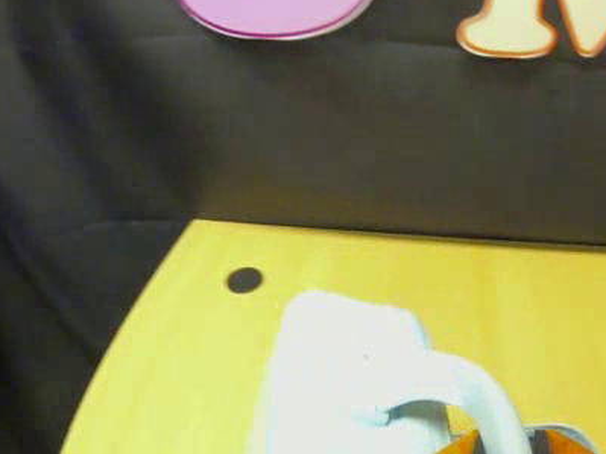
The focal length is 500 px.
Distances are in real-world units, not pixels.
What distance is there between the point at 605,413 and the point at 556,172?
37.6cm

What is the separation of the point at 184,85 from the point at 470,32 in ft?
1.25

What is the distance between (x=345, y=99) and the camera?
597 millimetres

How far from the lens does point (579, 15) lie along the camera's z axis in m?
0.46

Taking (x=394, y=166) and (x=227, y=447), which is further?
(x=394, y=166)

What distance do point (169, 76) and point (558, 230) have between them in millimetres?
626

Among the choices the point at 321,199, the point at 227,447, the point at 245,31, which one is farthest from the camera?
the point at 321,199

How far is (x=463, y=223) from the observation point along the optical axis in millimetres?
684

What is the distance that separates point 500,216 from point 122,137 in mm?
594

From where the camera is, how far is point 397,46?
53.6cm

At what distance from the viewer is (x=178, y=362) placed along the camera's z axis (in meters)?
0.56

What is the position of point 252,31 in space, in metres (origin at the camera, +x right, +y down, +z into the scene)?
(-0.083, -0.264, 0.561)

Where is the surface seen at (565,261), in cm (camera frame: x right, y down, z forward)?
(38.5, 6.1, 64.0)

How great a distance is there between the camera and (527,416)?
432 mm

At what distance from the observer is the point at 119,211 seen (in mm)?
800

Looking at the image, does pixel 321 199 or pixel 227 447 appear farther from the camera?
pixel 321 199

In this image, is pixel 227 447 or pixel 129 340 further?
pixel 129 340

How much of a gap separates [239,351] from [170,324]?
0.11m

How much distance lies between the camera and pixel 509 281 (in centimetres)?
61.9

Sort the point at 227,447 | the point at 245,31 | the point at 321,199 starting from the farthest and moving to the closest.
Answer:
the point at 321,199, the point at 245,31, the point at 227,447

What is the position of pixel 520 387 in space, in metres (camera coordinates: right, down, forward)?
(0.224, 0.204, 0.465)

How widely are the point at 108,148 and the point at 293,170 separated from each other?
313 mm

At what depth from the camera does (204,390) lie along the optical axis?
1.713 ft
